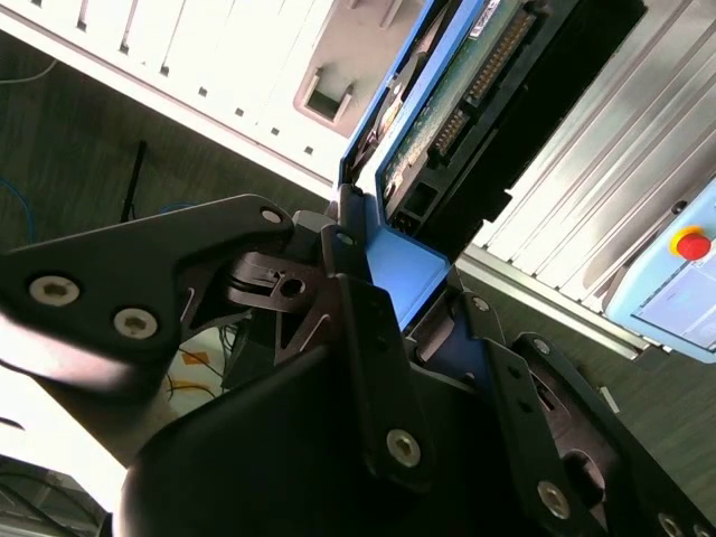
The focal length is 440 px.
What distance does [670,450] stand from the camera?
2031 millimetres

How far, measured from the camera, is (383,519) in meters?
0.064

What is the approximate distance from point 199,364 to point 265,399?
159.0cm

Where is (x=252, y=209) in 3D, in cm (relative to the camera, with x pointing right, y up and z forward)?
(-2.6, 1.4, 11.0)

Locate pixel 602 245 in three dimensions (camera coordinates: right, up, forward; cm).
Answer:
(29.9, 2.5, 53.6)

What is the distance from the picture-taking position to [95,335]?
2.55 inches

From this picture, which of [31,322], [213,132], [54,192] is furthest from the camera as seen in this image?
[54,192]

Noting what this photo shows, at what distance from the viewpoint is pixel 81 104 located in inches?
48.52

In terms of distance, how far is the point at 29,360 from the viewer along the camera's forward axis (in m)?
0.065

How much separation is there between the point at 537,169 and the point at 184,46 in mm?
386

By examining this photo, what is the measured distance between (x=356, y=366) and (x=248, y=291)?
0.149 ft

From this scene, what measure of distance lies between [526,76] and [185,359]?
63.70 inches

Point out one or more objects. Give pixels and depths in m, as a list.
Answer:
- disk (416, 267): 0.139 m

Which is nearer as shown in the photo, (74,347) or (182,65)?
(74,347)

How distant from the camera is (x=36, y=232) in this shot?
145.1cm

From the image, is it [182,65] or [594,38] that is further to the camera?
[182,65]

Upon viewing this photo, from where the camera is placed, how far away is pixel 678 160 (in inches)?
19.02

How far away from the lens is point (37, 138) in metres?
1.284
